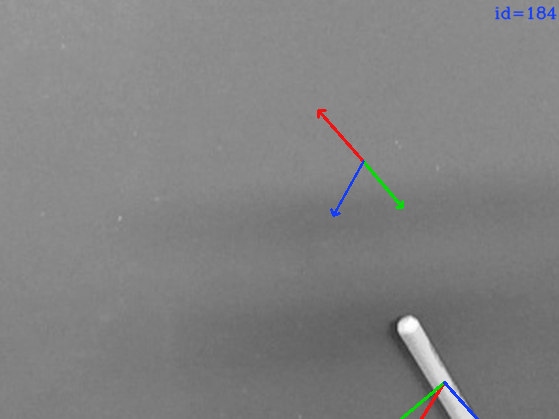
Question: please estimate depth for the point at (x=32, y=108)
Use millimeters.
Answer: 446

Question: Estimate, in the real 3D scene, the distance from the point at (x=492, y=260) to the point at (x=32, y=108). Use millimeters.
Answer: 325

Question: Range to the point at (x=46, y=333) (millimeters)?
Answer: 483

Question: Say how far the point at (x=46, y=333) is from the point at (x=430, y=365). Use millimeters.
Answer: 269

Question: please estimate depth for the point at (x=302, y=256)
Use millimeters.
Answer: 499

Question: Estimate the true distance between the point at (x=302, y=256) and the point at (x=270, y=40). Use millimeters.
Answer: 144

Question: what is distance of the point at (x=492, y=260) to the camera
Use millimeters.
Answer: 521

